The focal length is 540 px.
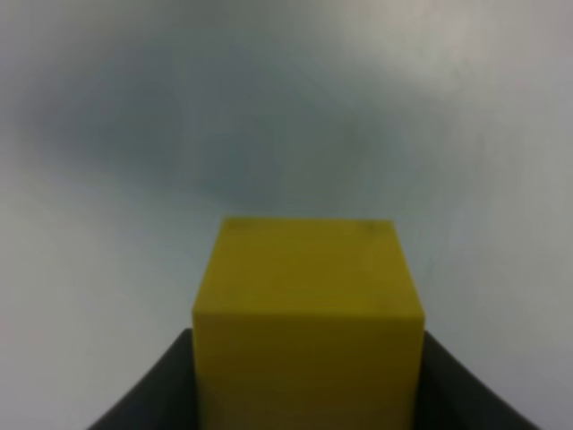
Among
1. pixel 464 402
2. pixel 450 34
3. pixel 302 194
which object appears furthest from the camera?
pixel 302 194

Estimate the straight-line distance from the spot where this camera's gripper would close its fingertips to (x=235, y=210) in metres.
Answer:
0.082

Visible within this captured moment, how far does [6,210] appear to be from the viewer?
0.652 ft

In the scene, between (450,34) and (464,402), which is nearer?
(464,402)

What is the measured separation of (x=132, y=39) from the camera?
17.1 cm

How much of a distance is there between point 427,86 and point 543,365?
0.127 metres

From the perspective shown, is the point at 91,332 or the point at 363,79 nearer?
the point at 363,79

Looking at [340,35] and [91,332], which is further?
[91,332]

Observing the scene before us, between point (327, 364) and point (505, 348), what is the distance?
0.476ft

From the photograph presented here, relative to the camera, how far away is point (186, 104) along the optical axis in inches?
7.06

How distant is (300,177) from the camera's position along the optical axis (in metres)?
0.189

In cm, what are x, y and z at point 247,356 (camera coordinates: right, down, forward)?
(-0.8, 2.5, 9.9)

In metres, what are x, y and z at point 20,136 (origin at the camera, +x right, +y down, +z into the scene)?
(-0.092, -0.028, 0.186)

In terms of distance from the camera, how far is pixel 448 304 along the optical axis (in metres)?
0.210

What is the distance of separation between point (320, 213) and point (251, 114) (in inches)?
1.70

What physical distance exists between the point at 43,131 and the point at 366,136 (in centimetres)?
10.9

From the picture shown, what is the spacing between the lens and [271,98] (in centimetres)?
17.8

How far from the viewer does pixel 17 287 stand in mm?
213

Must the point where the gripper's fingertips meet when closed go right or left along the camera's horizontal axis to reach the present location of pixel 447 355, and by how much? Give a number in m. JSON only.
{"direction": "right", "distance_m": 0.027}

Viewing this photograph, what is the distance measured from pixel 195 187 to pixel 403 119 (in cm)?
7.5

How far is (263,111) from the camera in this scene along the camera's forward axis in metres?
0.180

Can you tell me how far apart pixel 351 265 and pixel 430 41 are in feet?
0.290

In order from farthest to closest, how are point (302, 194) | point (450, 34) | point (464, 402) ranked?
point (302, 194), point (450, 34), point (464, 402)

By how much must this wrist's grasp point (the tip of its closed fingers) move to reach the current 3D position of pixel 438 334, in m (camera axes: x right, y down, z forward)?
(0.055, 0.016, 0.094)

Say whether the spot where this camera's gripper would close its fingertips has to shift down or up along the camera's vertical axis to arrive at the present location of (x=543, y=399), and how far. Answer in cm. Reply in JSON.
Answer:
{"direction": "down", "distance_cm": 4.6}

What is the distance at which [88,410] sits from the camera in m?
0.241

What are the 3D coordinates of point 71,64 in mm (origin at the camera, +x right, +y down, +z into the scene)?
(-70, -49, 175)
